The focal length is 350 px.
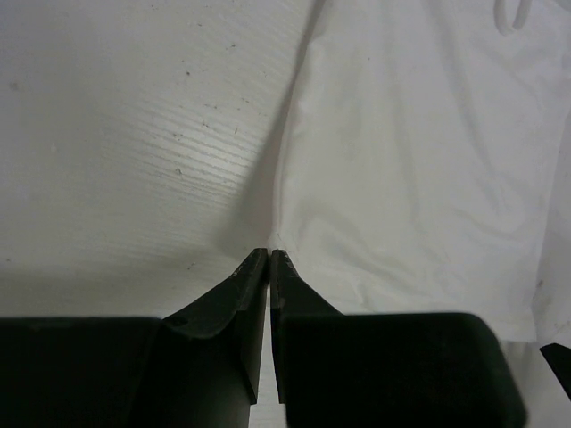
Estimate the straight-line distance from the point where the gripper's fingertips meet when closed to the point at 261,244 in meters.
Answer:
0.04

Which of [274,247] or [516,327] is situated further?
[516,327]

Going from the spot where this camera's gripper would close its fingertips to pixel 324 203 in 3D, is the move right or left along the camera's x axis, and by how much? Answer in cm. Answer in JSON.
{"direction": "right", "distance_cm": 3.1}

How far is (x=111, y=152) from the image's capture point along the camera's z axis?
14.7 centimetres

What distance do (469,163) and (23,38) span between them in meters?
0.29

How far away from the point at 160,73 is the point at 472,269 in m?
0.28

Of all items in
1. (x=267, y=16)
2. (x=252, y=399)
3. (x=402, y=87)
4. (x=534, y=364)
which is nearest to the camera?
(x=252, y=399)

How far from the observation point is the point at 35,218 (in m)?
0.14

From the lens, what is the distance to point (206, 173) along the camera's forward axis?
0.17m

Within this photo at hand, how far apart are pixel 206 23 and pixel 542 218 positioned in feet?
1.21

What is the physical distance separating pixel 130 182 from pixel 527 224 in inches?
14.16

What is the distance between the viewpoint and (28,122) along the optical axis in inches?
5.20

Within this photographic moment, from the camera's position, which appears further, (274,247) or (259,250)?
(274,247)

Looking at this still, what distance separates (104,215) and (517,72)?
355 millimetres

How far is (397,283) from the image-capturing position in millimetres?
244

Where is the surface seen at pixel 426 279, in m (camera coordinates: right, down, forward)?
(0.111, 0.046, 0.261)

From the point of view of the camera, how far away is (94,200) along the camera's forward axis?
0.14m

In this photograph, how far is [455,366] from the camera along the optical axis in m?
0.03

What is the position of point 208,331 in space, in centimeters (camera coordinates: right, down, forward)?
(-1.3, 2.1, 6.5)

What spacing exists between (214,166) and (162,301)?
69mm

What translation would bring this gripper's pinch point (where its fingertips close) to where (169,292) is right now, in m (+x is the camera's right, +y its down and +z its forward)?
(-0.047, 0.018, 0.015)

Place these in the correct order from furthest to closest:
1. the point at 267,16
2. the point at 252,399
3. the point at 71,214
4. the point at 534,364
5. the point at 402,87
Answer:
the point at 534,364 → the point at 402,87 → the point at 267,16 → the point at 71,214 → the point at 252,399

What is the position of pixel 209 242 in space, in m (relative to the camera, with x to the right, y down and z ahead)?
(-0.035, 0.012, 0.173)

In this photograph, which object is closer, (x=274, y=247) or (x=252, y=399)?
(x=252, y=399)

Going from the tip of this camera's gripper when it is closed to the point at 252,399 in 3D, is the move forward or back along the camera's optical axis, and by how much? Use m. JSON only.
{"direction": "back", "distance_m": 0.042}

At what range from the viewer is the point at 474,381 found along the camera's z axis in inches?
1.18

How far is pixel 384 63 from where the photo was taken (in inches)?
8.81
